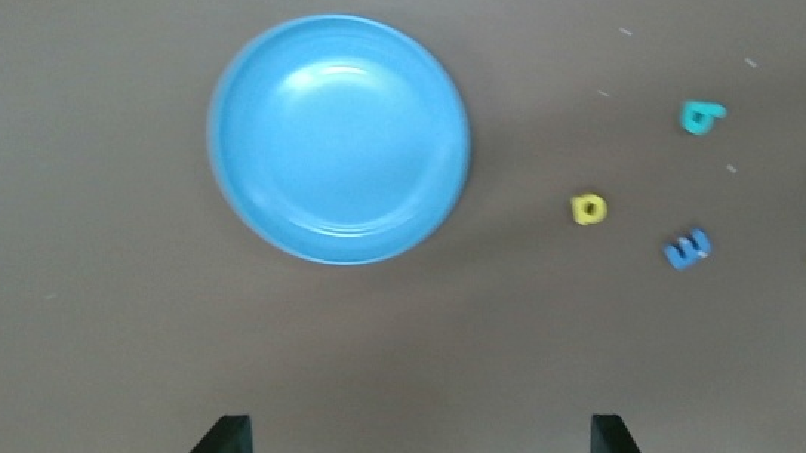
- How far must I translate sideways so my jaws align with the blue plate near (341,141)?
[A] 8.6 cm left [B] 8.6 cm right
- A
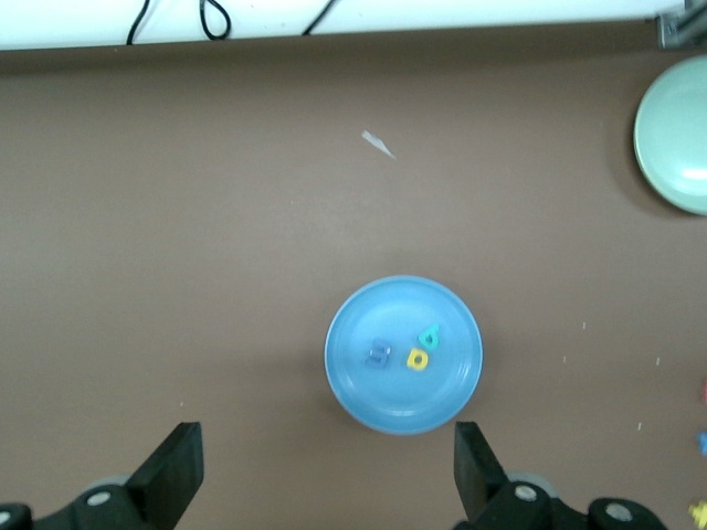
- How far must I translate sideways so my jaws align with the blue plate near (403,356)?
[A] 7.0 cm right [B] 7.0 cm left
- A
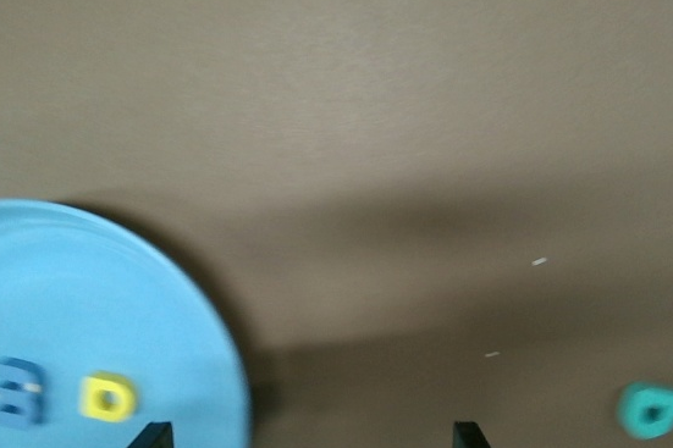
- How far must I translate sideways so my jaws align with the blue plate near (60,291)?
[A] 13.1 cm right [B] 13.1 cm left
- B
